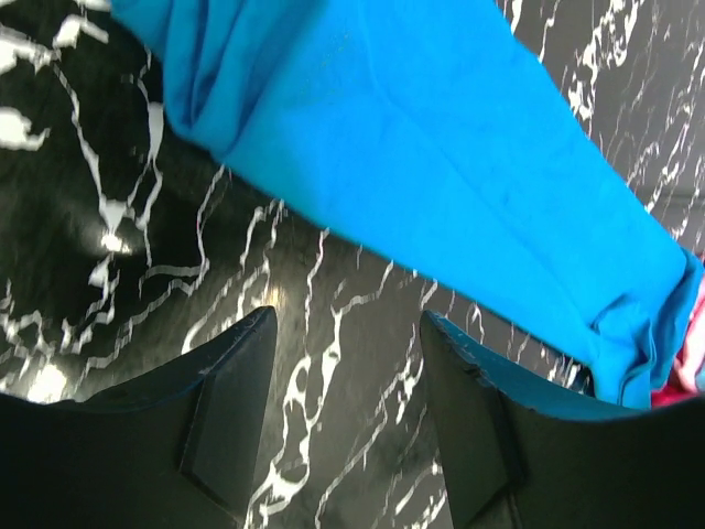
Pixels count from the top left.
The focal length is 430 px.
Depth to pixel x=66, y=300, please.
134 millimetres

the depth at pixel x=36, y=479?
42 millimetres

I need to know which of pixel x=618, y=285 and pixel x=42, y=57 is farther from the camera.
pixel x=618, y=285

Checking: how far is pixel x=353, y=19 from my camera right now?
165 millimetres

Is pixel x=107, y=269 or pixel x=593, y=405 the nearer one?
pixel x=593, y=405

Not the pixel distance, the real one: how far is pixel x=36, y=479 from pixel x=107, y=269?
111 millimetres

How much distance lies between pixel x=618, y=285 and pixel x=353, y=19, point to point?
356 millimetres

